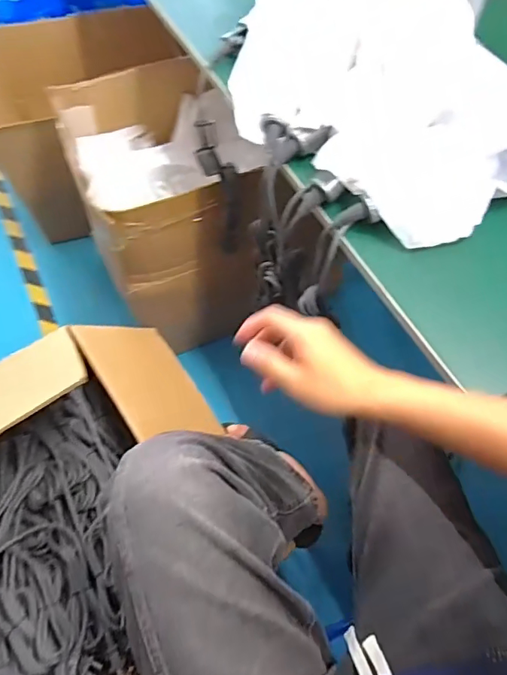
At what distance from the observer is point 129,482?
45.0cm

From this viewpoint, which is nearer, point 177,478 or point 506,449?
point 506,449

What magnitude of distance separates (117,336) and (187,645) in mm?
546

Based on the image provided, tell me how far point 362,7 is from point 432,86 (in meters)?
0.184

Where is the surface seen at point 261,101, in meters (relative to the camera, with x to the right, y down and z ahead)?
(0.012, -0.335, 0.652)

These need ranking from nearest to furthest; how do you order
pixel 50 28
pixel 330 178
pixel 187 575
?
pixel 187 575 → pixel 330 178 → pixel 50 28

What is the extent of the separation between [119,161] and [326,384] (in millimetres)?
897

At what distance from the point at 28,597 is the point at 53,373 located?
0.317m

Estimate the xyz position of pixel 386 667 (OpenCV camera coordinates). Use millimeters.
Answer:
(135, 329, 491)

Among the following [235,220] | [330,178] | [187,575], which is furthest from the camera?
[235,220]

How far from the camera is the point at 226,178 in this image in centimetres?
85.9

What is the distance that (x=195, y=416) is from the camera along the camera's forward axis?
0.831m

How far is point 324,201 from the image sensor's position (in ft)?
1.944

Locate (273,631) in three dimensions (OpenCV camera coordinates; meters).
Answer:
(0.020, 0.267, 0.456)

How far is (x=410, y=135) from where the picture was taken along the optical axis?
0.588 meters

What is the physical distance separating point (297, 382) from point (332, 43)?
519 millimetres

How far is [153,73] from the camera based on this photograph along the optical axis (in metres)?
1.061

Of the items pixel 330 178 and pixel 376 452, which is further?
pixel 376 452

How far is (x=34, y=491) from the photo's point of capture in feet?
2.609

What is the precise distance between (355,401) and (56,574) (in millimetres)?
570

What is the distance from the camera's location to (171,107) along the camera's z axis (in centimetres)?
110.9

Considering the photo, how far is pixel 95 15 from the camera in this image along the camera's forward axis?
1.355m
